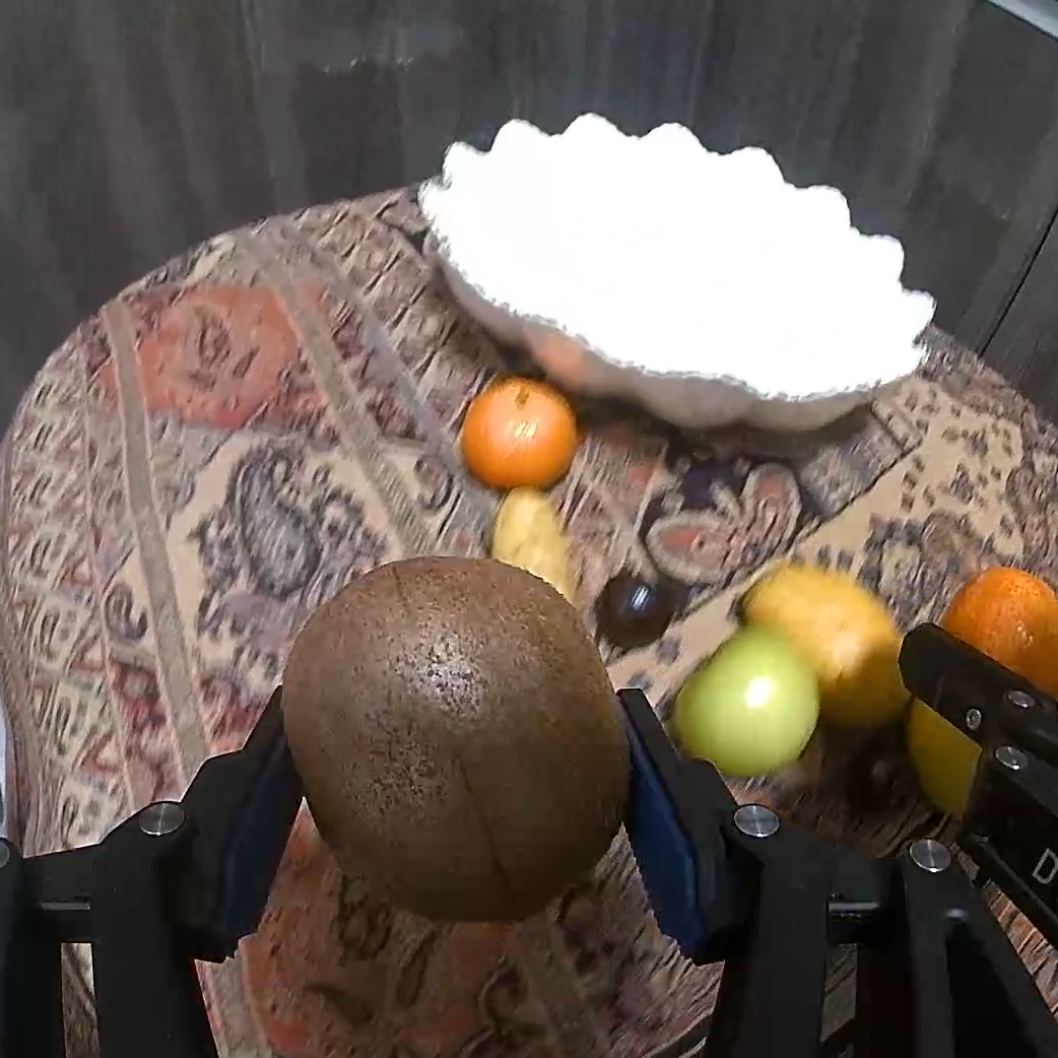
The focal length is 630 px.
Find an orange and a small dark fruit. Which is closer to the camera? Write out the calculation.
Orange: at (518, 435), depth ≈ 24.2 cm
Small dark fruit: at (637, 609), depth ≈ 21.3 cm
Depths: 21.3 < 24.2
Closer to the camera: small dark fruit
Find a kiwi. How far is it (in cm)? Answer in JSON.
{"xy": [456, 737], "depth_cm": 8.2}
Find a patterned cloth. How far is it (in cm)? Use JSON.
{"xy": [237, 440], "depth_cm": 28.0}
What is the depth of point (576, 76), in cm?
45.0
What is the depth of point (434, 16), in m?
0.36
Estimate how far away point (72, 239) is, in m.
0.37
